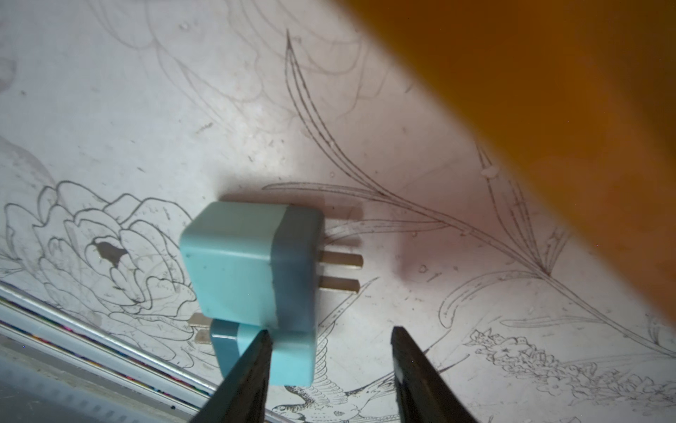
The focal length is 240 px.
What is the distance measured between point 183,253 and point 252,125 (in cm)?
4.5

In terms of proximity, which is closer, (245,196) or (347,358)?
(245,196)

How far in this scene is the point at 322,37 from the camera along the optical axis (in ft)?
0.219

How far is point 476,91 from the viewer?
0.231 ft

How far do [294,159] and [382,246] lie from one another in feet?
0.163

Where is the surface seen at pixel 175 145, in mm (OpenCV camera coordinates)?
(-57, -21, 86)

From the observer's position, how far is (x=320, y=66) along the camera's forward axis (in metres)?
0.070

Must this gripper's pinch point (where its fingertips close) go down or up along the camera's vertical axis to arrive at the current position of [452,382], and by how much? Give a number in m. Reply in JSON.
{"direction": "down", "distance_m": 0.054}

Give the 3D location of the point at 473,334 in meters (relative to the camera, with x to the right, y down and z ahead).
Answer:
(0.074, 0.063, 0.126)

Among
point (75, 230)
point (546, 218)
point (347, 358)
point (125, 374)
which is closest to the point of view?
point (546, 218)

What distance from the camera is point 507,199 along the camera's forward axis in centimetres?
8.7

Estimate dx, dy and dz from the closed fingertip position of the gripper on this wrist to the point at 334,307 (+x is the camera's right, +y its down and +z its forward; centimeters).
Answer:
(0.0, -0.2, 2.8)

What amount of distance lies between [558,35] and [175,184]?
0.428 ft

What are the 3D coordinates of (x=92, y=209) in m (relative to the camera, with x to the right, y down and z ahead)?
(-0.105, 0.001, 0.103)

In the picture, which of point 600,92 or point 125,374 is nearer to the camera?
point 600,92

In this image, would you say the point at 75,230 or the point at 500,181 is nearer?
the point at 500,181

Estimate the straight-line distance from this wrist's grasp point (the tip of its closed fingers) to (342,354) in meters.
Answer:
0.059

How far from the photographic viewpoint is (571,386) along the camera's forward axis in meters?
0.144

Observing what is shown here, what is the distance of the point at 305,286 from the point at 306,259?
10 mm

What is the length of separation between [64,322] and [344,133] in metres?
0.204

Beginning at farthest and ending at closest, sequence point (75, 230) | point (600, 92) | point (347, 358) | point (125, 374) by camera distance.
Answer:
point (125, 374) → point (347, 358) → point (75, 230) → point (600, 92)

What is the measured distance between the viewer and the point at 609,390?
0.468 feet

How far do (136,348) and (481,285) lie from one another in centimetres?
21.3

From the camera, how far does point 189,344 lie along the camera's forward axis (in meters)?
0.151

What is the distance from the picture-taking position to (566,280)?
10.3 cm

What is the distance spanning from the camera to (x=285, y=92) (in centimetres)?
7.5

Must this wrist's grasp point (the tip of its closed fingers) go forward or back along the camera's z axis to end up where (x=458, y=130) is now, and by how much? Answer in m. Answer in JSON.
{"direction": "back", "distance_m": 0.019}
